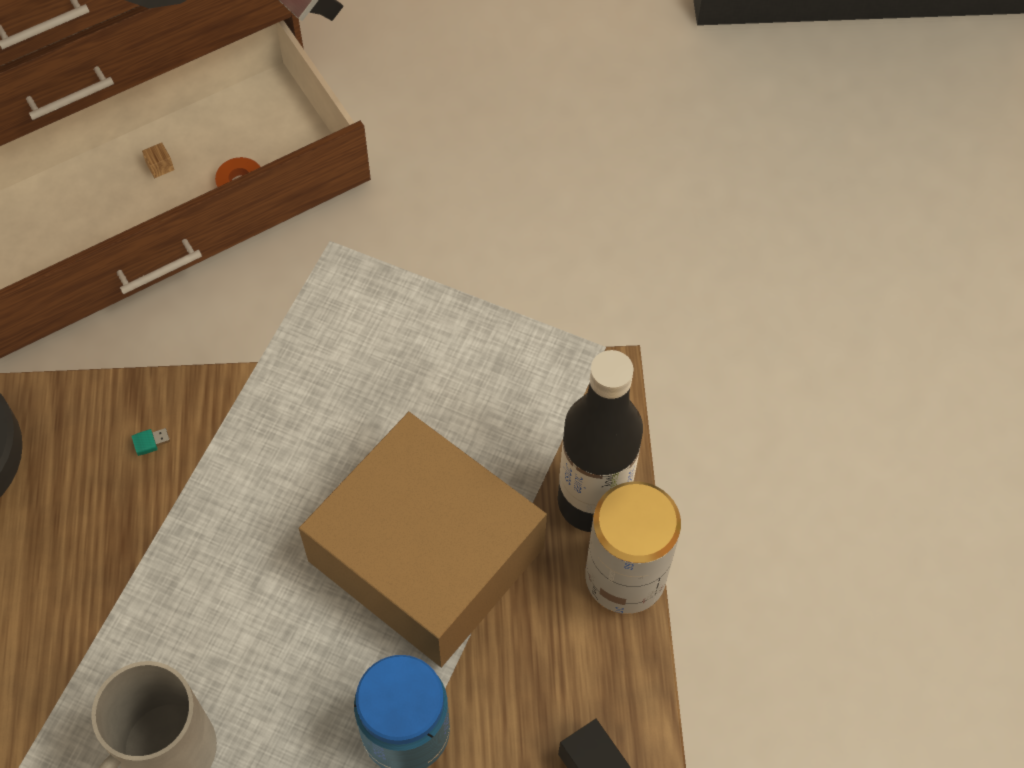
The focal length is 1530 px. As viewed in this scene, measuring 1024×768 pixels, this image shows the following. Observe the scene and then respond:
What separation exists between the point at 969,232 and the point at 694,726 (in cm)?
87.4

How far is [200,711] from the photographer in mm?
1126

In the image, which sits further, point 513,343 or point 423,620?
point 513,343

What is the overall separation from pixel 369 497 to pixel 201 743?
8.82 inches

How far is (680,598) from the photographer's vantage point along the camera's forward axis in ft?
6.622

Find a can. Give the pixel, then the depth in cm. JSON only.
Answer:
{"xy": [632, 546], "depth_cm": 113.8}

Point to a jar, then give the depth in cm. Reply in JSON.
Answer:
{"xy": [402, 713], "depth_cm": 110.4}

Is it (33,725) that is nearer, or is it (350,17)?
(33,725)

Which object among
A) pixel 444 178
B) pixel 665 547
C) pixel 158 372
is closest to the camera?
pixel 665 547

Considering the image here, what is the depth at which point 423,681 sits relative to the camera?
1116 millimetres

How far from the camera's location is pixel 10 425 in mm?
1278

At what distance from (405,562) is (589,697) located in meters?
0.182

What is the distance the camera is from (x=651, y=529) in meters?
1.145

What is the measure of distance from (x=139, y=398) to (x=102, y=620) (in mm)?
201

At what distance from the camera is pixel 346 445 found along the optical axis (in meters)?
1.308

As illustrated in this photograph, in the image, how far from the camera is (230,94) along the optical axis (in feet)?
7.812

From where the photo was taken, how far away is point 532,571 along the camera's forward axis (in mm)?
1258

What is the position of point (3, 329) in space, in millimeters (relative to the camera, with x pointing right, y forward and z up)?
(-700, 2113, 75)

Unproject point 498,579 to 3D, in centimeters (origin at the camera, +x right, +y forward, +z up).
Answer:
(-1.1, 119.9, -15.3)
